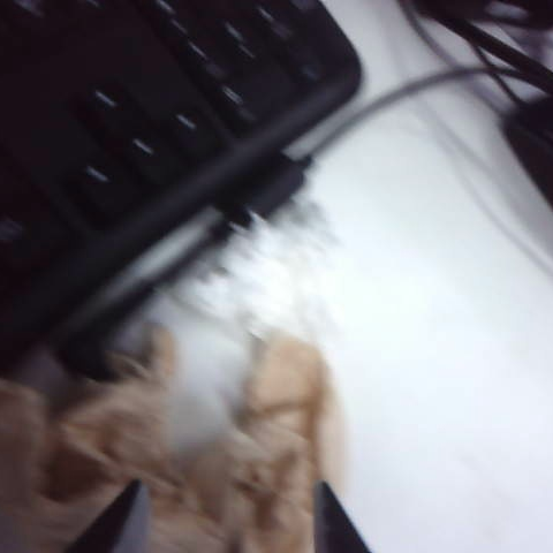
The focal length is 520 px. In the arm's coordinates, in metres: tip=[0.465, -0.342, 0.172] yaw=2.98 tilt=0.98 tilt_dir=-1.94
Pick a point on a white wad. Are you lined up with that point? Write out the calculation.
White wad: at (265, 265)
Going straight down, the gripper lands at: (182, 499)
Offset right in the picture: about 0.018 m
Offset up in the picture: about 0.070 m
Picture right, in the arm's axes = (cos(yaw), sin(yaw)) = (cos(2.98), sin(2.98)) = (-0.987, 0.161)
Picture up, in the arm's axes = (-sin(yaw), cos(yaw)) = (-0.161, -0.987)
Move = offset right * picture right + offset up * picture up = 0.018 * (-0.987, 0.161) + 0.070 * (-0.161, -0.987) = (-0.029, -0.066) m
Target = tip + move = (0.465, -0.342) + (-0.029, -0.066) = (0.436, -0.408) m
Length of the move = sqrt((-0.029)^2 + (-0.066)^2) = 0.072 m
Lined up (within 0.02 m)? 0.072 >= 0.02, so no
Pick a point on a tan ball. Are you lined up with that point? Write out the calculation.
Tan ball: at (249, 451)
Going straight down, the gripper lands at: (182, 499)
Offset right in the picture: about 0.018 m
Offset up in the picture: about 0.013 m
Picture right, in the arm's axes = (cos(yaw), sin(yaw)) = (cos(2.98), sin(2.98)) = (-0.987, 0.161)
Picture up, in the arm's axes = (-sin(yaw), cos(yaw)) = (-0.161, -0.987)
Move = offset right * picture right + offset up * picture up = 0.018 * (-0.987, 0.161) + 0.013 * (-0.161, -0.987) = (-0.020, -0.010) m
Target = tip + move = (0.465, -0.342) + (-0.020, -0.010) = (0.445, -0.352) m
Length of the move = sqrt((-0.020)^2 + (-0.010)^2) = 0.022 m
Lined up (within 0.02 m)? 0.022 >= 0.02, so no
